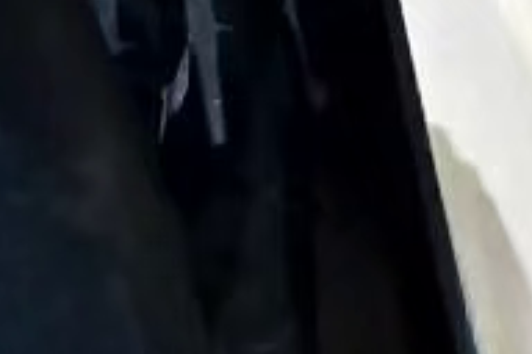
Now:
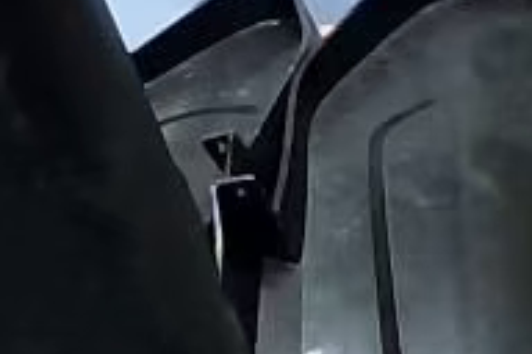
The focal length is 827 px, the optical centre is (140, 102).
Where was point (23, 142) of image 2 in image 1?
on the gripper
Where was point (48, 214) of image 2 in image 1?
on the gripper
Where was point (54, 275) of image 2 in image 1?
on the gripper
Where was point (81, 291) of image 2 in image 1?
on the gripper
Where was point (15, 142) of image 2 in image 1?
on the gripper
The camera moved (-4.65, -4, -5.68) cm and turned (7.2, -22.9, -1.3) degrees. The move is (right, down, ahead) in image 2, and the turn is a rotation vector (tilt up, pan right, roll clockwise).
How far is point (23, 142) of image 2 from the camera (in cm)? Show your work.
In image 1: it moves with the camera, so can't triangulate
Depth by eye: about 6.0 cm
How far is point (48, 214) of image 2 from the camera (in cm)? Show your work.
In image 1: it moves with the camera, so can't triangulate
Depth by eye: about 6.3 cm
